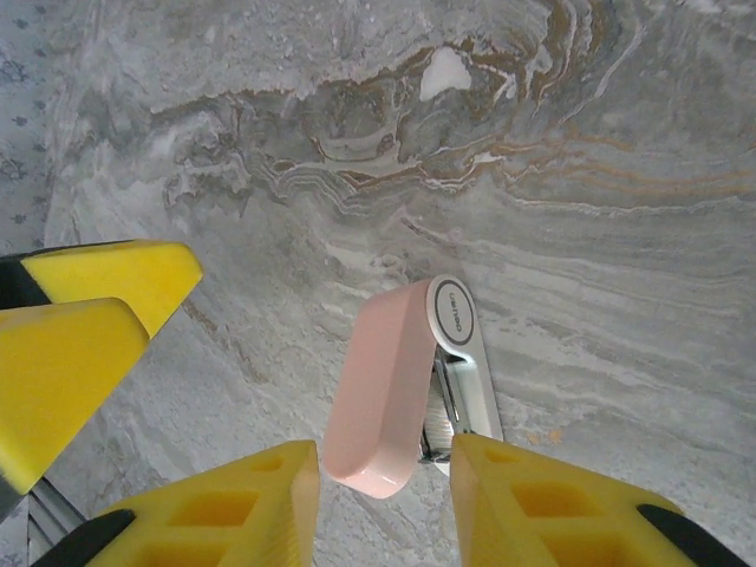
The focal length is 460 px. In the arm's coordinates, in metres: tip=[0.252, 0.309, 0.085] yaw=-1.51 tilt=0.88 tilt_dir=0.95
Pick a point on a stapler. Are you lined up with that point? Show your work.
Stapler: at (384, 378)
Going straight down, the gripper lands at: (533, 406)
Gap right in the picture ≈ -0.019 m
Gap up in the picture ≈ 0.012 m
Picture right, in the arm's axes = (cos(yaw), sin(yaw)) = (cos(-1.51), sin(-1.51)) = (0.061, -0.998)
Picture up, in the arm's axes = (-sin(yaw), cos(yaw)) = (0.998, 0.061)
Move = gap right × picture right + gap up × picture up = -0.019 × (0.061, -0.998) + 0.012 × (0.998, 0.061) = (0.011, 0.020) m
New position = tip + move = (0.252, 0.309) + (0.011, 0.020) = (0.263, 0.329) m
Length of the move = √(0.011² + 0.020²) = 0.023 m
Lined up (within 0.02 m)? 0.023 ≥ 0.02, so no
